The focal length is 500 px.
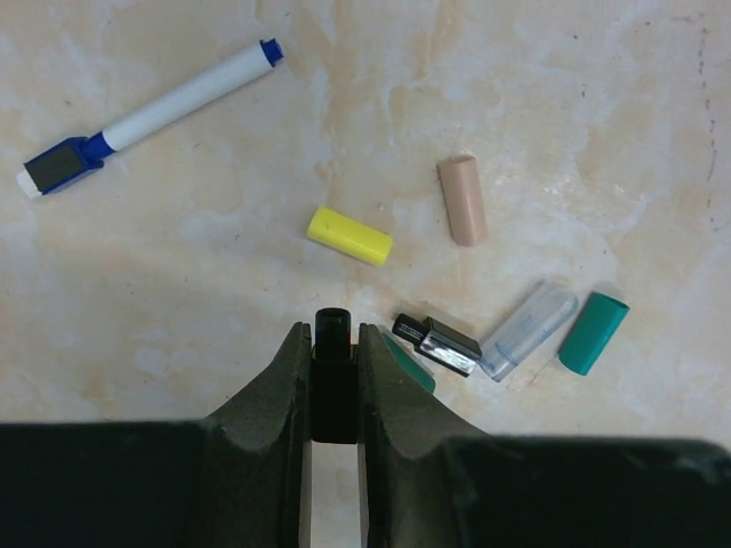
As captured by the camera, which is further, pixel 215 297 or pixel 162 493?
pixel 215 297

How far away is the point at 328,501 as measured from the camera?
0.23 meters

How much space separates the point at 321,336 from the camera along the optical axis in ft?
0.40

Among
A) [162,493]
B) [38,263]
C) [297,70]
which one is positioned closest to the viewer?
[162,493]

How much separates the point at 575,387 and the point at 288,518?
0.564 feet

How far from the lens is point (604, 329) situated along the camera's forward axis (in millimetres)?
185

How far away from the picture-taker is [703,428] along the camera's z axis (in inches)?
8.13

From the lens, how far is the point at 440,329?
191mm

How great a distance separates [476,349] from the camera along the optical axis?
19.1 centimetres

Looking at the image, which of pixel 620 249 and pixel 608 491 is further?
pixel 620 249

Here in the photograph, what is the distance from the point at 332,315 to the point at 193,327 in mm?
104

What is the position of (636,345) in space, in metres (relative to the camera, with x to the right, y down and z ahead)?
(0.105, 0.028, 0.197)

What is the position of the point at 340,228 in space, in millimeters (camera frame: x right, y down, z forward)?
(-9, -16, 178)

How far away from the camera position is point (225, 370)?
0.683ft

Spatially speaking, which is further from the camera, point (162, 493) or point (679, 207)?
point (679, 207)

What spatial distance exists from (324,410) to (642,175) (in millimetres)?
140

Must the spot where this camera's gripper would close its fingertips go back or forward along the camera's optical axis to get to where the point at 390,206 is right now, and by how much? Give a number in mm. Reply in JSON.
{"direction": "forward", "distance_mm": 36}

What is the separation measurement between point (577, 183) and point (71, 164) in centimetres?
18.3

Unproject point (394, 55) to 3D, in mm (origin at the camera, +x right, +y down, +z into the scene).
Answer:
(10, -75, 169)

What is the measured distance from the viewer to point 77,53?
173 mm

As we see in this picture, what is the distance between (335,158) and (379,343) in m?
0.08

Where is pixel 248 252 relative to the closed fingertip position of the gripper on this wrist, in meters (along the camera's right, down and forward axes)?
(-0.038, -0.028, 0.043)

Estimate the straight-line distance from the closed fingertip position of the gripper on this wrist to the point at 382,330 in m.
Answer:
0.05

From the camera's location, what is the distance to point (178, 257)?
7.64 inches

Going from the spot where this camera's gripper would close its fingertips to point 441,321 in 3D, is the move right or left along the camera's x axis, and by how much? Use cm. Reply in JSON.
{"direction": "right", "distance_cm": 3.8}

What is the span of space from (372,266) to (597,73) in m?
0.10

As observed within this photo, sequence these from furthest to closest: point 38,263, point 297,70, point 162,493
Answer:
point 38,263 → point 297,70 → point 162,493
